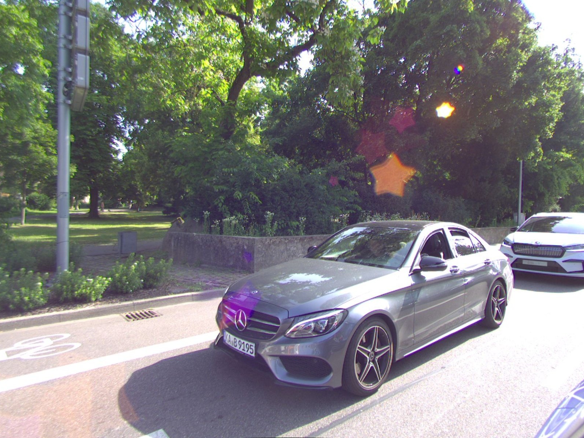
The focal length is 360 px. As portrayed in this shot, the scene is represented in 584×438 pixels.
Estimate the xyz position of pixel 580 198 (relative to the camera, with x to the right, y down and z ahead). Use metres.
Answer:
(26.49, -1.83, 33.51)

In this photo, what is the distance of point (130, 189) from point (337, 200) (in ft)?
95.9

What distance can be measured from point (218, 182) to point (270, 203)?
5.66ft

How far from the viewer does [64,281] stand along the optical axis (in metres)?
5.56

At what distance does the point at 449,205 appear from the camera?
16889 millimetres

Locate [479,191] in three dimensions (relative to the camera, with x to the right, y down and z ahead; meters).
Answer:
(10.21, -1.42, 19.84)

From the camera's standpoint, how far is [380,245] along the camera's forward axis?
5.00 meters

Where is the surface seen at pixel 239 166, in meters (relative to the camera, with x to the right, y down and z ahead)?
(-1.52, -1.44, 10.40)

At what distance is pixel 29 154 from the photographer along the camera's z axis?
22830mm

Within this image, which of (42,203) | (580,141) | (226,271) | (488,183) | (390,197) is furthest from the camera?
(42,203)

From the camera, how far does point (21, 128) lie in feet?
43.8

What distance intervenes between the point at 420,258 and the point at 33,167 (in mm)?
24720

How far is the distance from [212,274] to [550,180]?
23825mm

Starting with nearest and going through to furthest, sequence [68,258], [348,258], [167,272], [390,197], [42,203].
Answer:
[348,258] < [68,258] < [167,272] < [390,197] < [42,203]

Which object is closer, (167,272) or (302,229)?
(167,272)

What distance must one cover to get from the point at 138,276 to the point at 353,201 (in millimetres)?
8894

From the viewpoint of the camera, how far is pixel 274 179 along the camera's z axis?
1121 centimetres

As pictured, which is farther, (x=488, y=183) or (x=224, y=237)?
(x=488, y=183)

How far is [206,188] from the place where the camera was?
10654mm

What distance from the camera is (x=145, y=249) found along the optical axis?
36.7 ft

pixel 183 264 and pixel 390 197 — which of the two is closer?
pixel 183 264

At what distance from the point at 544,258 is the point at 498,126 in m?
11.0

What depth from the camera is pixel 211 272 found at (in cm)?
803
